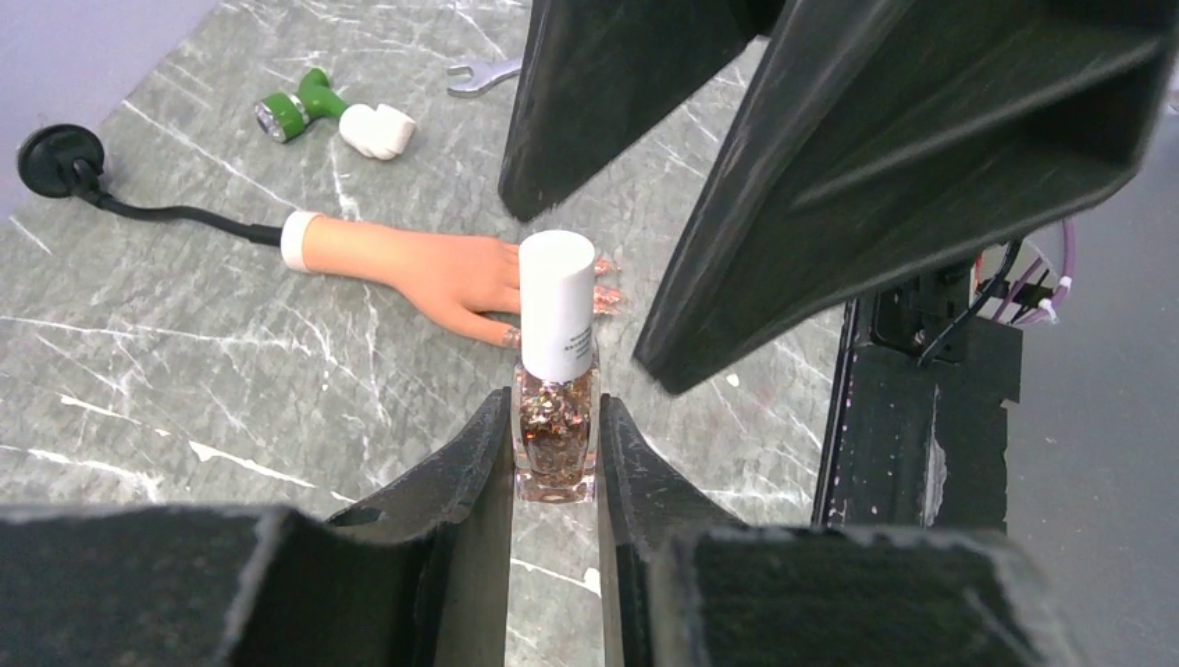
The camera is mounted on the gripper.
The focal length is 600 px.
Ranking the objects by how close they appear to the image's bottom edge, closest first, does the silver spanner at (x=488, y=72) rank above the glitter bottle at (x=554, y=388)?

no

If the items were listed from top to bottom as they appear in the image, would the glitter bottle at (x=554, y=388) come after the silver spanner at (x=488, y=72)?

yes

